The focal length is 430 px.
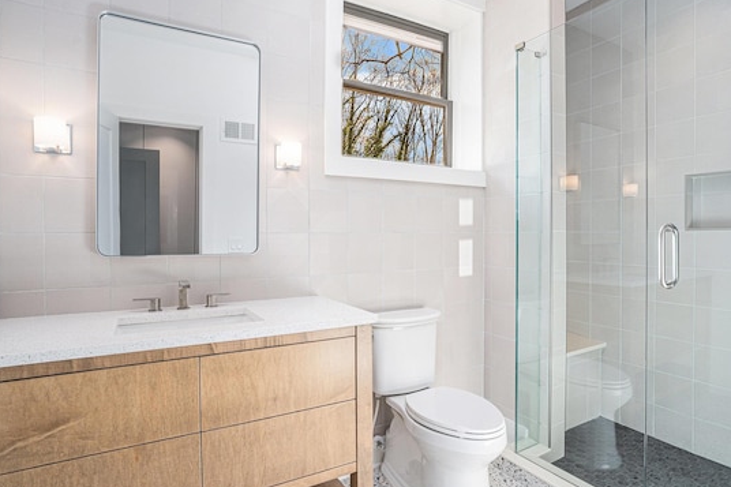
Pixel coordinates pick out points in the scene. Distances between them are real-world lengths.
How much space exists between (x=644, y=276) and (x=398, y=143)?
59.8 inches

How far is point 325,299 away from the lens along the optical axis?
6.56 feet

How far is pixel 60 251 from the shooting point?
1.64m

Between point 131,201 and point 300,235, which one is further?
point 300,235

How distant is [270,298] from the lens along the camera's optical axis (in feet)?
6.51

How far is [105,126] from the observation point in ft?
5.48

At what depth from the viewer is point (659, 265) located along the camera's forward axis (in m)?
1.71

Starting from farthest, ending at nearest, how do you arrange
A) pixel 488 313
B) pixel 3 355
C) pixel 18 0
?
pixel 488 313
pixel 18 0
pixel 3 355

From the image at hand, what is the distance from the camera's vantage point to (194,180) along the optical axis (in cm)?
182

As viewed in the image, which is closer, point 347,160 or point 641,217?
point 641,217

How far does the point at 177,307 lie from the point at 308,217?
68cm

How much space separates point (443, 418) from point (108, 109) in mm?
1758

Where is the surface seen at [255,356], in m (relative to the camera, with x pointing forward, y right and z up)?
(1.42, -0.35, -0.36)

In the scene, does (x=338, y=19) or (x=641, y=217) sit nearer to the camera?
(x=641, y=217)

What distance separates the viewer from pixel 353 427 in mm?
1607

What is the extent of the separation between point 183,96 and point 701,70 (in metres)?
2.07

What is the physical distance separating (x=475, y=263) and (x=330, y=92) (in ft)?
4.20

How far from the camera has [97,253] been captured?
1.68m

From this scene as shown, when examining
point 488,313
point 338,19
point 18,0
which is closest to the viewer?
point 18,0

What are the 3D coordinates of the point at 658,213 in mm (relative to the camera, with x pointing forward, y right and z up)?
(1713, 1198, 124)

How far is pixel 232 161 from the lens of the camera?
1878 mm

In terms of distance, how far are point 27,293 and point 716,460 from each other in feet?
8.86

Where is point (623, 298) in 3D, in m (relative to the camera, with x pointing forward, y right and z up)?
(1.83, 1.12, -0.23)
